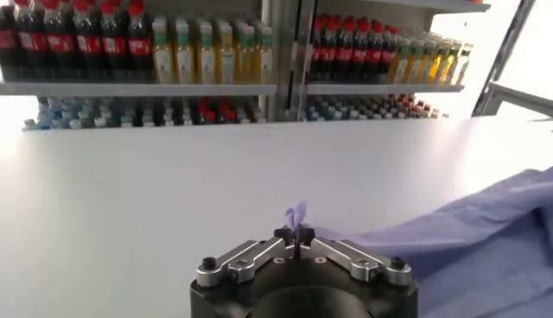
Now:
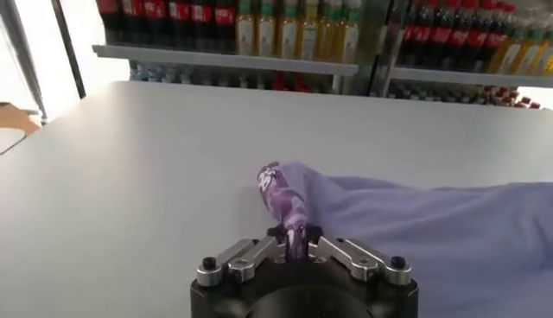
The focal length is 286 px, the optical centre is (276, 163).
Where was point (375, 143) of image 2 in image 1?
[282, 168]
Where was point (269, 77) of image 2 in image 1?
[193, 101]
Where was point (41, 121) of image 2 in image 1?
out of view
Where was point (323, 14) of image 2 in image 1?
[238, 40]
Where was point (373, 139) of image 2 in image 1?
[281, 165]
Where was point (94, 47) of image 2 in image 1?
out of view
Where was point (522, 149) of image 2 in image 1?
[400, 157]
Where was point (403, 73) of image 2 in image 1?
[318, 89]
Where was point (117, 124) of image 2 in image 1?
[25, 182]
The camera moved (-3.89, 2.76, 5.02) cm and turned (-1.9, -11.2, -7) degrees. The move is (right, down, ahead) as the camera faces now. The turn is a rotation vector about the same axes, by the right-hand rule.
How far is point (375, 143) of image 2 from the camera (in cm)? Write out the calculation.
Same point in image 1: (282, 168)
Lens distortion: small
Without the rotation = (282, 168) rotated by (1.9, 11.2, 7) degrees = (339, 163)
Shift in x = 339 - 375 = -36 px
Pixels from centre = 339 - 276 = 63 px
Depth = (focal length × move right - pixels from centre × move ahead) / shift = (286 × (-3.89) - 63 × 5.02) / (-36) = (-1112.54 - 316.26) / (-36) = -1428.8 / (-36) = 39.7 cm
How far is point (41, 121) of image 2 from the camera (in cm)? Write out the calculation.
Same point in image 1: out of view, so can't triangulate
Depth ≈ 167.1 cm
